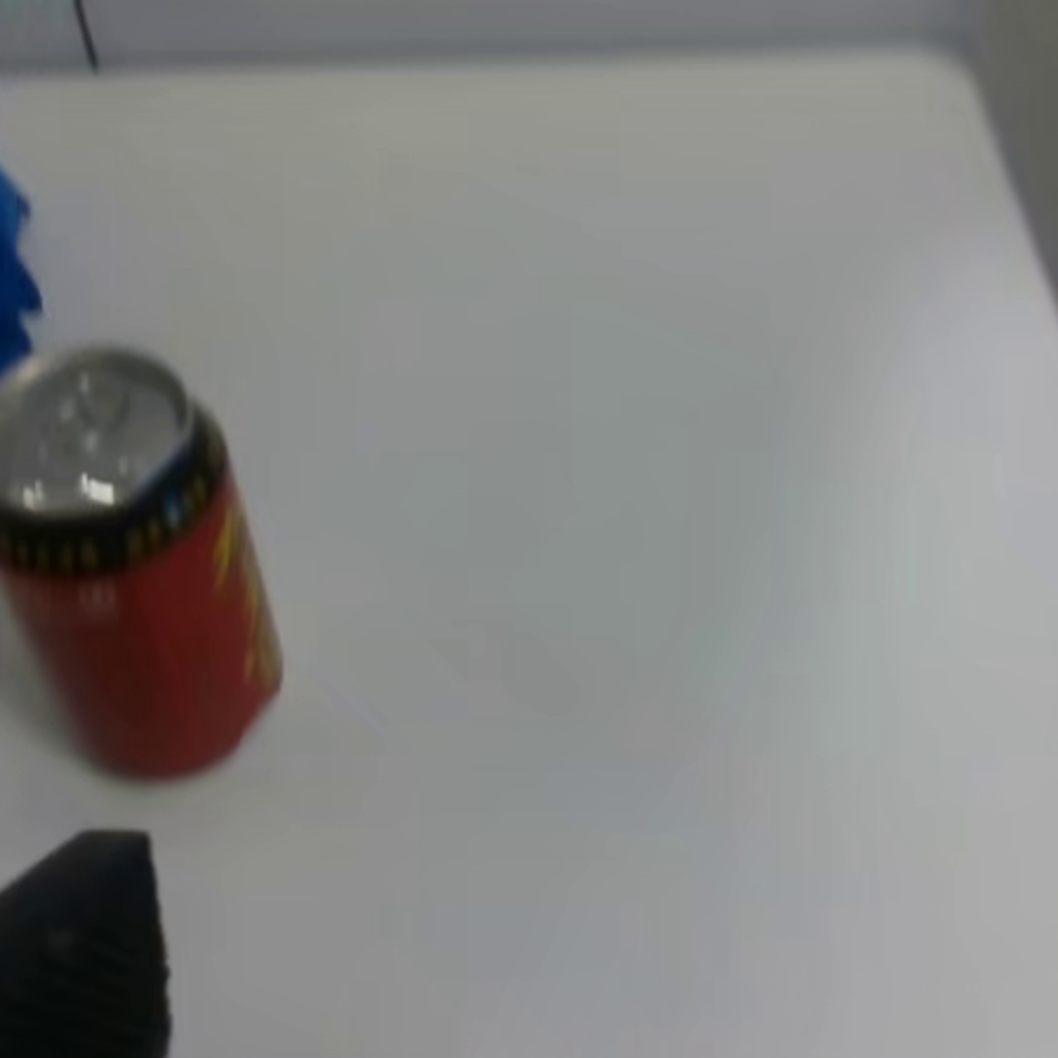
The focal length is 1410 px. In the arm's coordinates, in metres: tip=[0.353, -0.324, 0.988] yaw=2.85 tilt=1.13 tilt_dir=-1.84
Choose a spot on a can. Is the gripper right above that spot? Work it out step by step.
Can: pixel (121, 569)
Going straight down, the gripper lands: below the picture
Error right in the picture ≈ -0.128 m
Error up in the picture ≈ 0.173 m
Picture right, in the arm's axes = (cos(yaw), sin(yaw)) = (cos(2.85), sin(2.85)) = (-0.958, 0.287)
Picture up, in the arm's axes = (-sin(yaw), cos(yaw)) = (-0.287, -0.958)
Move = error right · picture right + error up · picture up = -0.128 · (-0.958, 0.287) + 0.173 · (-0.287, -0.958) = (0.073, -0.202) m
Target = tip + move = (0.353, -0.324) + (0.073, -0.202) = (0.426, -0.526) m
Distance to move = √(0.073² + (-0.202)²) = 0.215 m
Lined up (within 0.02 m)? 0.215 ≥ 0.02, so no
